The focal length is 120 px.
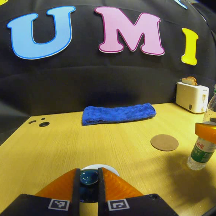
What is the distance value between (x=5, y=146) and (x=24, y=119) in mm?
292

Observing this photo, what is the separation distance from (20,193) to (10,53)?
0.625 metres

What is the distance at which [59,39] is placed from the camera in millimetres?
404

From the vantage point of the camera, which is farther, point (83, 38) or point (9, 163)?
point (83, 38)

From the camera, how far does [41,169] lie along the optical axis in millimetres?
229

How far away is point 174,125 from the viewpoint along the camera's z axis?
1.438 ft

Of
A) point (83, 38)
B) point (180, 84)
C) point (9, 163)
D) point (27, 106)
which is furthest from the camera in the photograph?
point (180, 84)

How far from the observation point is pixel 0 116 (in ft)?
1.518

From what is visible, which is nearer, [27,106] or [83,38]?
[83,38]

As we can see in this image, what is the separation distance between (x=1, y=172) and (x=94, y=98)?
1.745 feet

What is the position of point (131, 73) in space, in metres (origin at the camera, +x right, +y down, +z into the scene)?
(0.123, -0.192, 0.559)

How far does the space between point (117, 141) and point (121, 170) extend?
0.428 feet

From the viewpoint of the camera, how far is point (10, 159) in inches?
9.46

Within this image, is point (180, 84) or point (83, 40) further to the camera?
point (180, 84)

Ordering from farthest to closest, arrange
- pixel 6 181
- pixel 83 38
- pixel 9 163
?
pixel 83 38, pixel 9 163, pixel 6 181

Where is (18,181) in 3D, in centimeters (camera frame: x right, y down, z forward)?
(-20.5, 20.2, 16.6)

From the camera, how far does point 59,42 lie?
0.411 metres

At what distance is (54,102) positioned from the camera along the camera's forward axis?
1.831 feet

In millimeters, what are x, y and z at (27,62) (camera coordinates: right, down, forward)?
(-353, -251, 413)

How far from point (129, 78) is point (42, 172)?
563 millimetres

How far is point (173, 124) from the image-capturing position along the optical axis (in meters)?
0.447

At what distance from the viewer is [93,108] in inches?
24.37

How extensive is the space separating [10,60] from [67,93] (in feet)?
1.170
